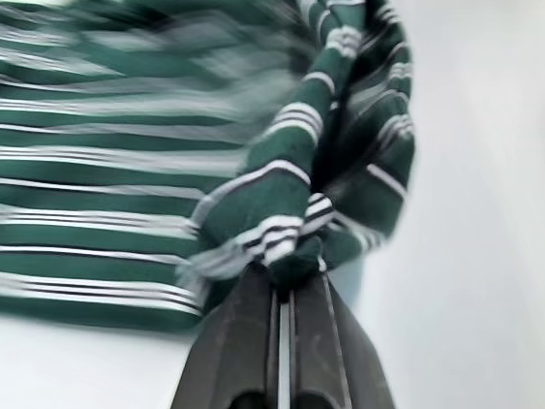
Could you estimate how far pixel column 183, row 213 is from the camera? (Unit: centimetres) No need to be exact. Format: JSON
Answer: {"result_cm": 14}
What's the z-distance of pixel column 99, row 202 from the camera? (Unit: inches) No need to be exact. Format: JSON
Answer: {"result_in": 6}
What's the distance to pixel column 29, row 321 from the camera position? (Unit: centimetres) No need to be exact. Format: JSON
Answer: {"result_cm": 12}
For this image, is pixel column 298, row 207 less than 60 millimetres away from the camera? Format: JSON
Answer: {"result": false}
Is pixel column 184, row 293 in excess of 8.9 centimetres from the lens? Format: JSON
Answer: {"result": true}
